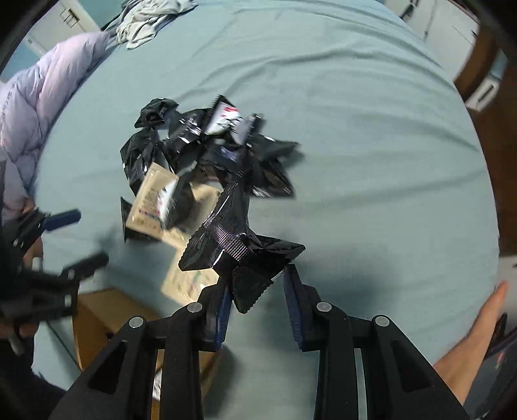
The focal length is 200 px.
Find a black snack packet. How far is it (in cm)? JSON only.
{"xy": [225, 245], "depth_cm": 9.6}
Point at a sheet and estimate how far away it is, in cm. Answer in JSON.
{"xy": [392, 212], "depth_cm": 15.6}
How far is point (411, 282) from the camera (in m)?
0.138
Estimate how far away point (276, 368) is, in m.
0.136
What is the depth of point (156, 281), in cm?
16.3
